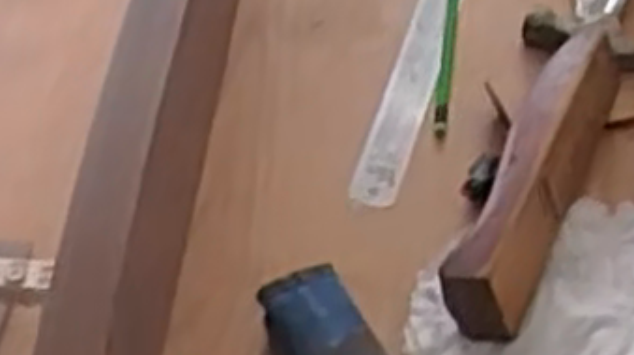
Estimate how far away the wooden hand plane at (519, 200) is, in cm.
77.6
